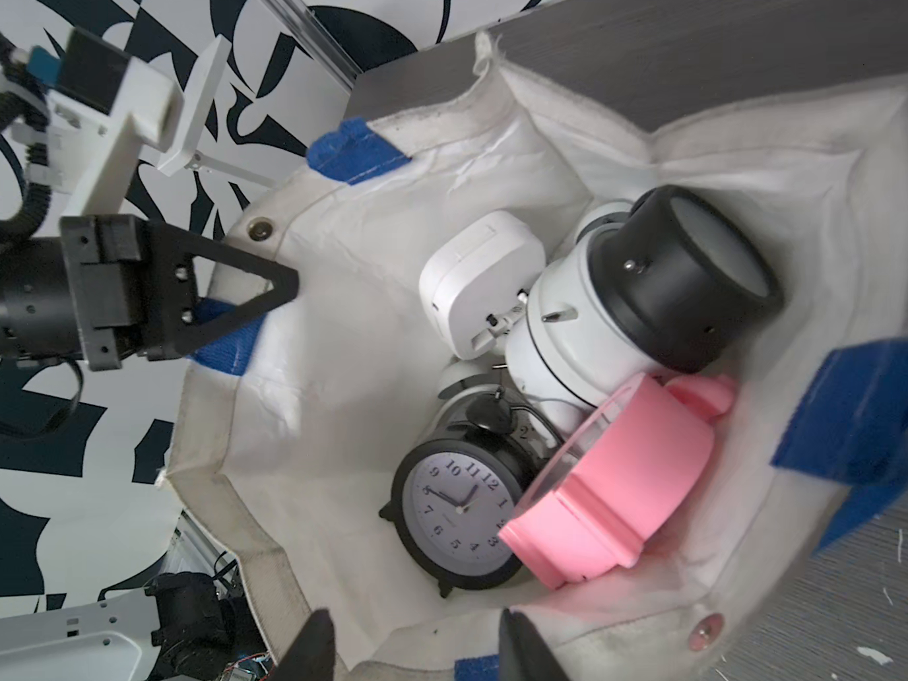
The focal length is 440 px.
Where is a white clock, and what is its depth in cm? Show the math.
Pixel: (474, 281)
Edge pixels: (434, 328), (535, 236)
Span in the image = sqrt((535 - 434)^2 + (328 - 236)^2) = 137 px
True span: about 7.9 cm
Distance from the camera = focal length * true span / span in the image = 440 * 7.9 / 137 = 25.4 cm
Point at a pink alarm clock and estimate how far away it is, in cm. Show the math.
Pixel: (622, 472)
Edge pixels: (540, 581), (695, 375)
Span in the image = sqrt((695 - 540)^2 + (581 - 375)^2) = 258 px
True span: about 11.8 cm
Distance from the camera = focal length * true span / span in the image = 440 * 11.8 / 258 = 20.1 cm
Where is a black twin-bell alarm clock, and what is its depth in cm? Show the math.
Pixel: (454, 512)
Edge pixels: (434, 577), (507, 396)
Span in the image = sqrt((507 - 434)^2 + (577 - 396)^2) = 195 px
True span: about 13.0 cm
Distance from the camera = focal length * true span / span in the image = 440 * 13.0 / 195 = 29.3 cm
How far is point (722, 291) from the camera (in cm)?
17.7
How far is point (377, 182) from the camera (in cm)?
25.7
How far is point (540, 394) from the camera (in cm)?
26.3
